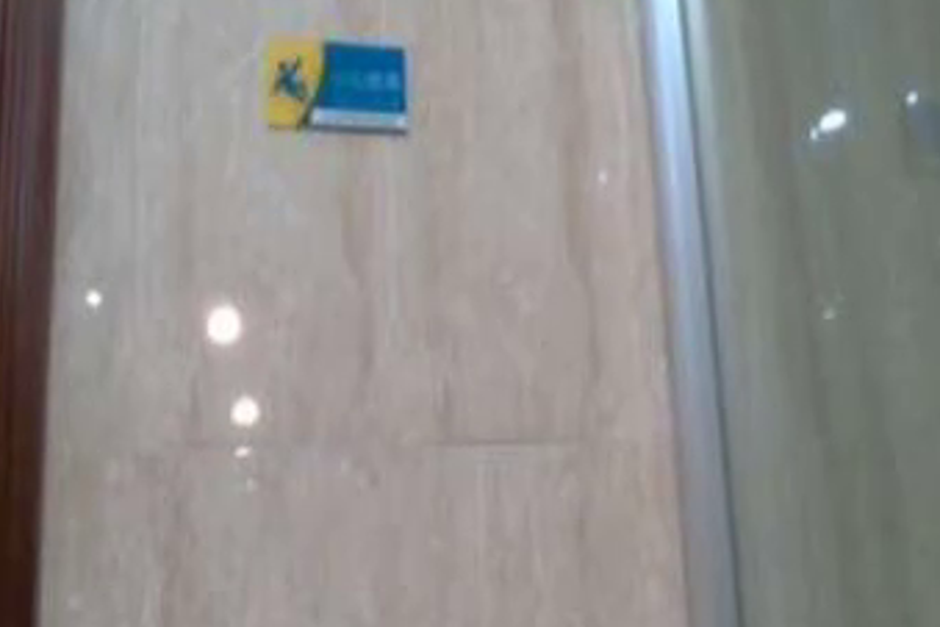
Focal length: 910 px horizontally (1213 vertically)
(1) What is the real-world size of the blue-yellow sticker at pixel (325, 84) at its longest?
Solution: 11.5cm
